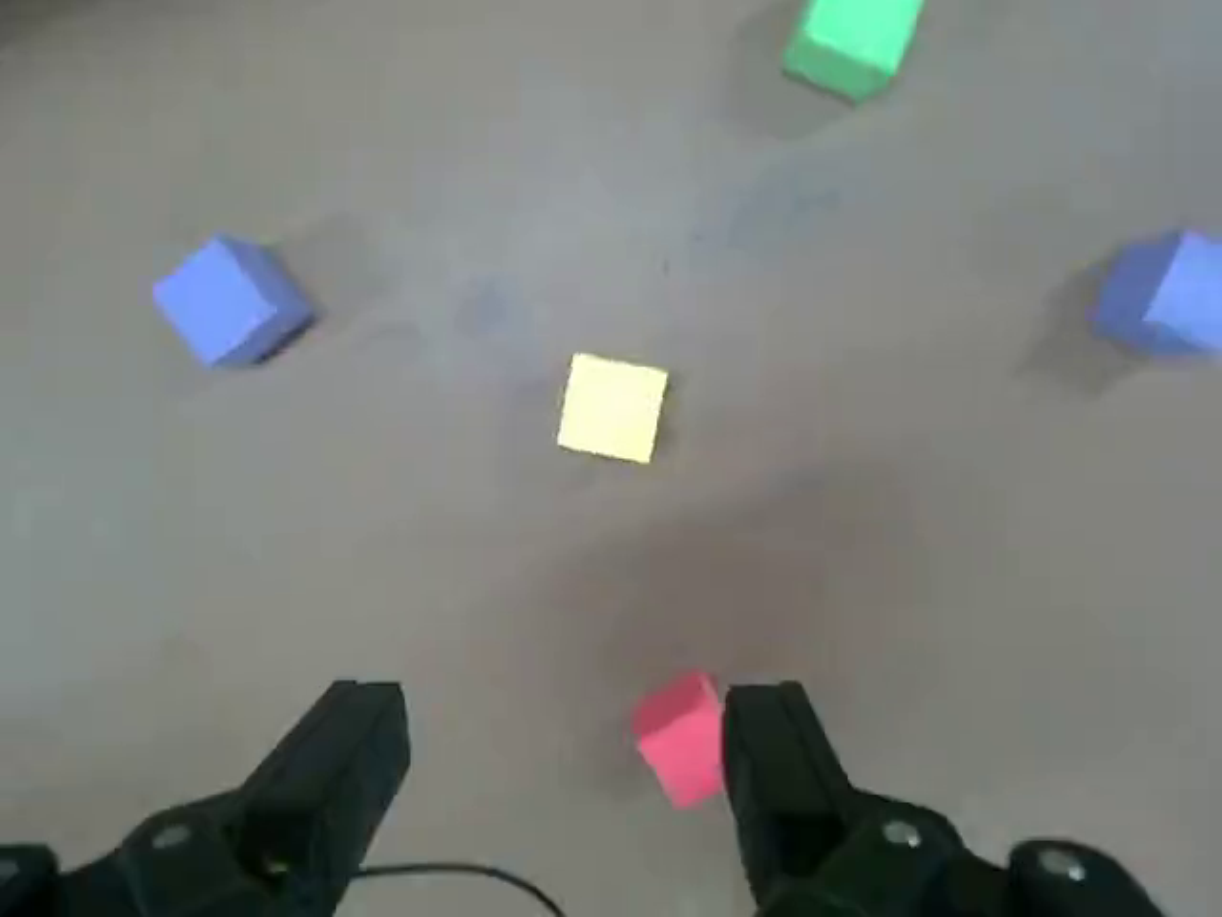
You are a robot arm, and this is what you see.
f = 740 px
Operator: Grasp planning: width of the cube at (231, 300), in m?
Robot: 0.082 metres.
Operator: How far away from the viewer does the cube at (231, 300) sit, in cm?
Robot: 46.7 centimetres.
